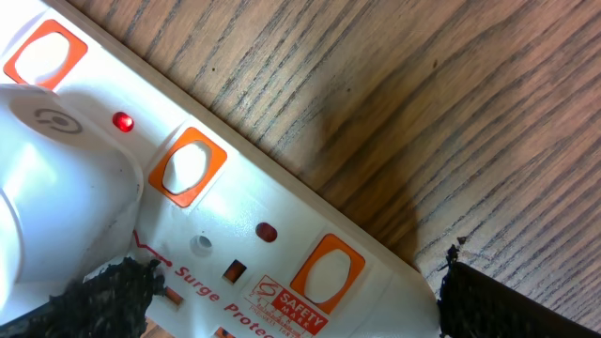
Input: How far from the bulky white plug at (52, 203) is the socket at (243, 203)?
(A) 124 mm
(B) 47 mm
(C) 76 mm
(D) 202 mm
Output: (B) 47 mm
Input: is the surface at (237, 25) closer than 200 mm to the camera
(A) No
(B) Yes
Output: (B) Yes
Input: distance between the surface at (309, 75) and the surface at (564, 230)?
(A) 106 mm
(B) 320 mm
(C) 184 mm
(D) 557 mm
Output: (A) 106 mm
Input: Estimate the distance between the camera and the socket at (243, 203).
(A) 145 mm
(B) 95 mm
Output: (B) 95 mm
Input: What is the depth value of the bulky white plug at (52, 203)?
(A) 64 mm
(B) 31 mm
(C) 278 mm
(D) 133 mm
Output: (A) 64 mm
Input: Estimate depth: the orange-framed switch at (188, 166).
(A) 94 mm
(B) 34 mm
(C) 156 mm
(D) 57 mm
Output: (A) 94 mm
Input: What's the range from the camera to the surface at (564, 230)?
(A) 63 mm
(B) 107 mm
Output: (B) 107 mm
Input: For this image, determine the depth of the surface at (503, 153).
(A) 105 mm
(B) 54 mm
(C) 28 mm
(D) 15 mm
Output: (A) 105 mm
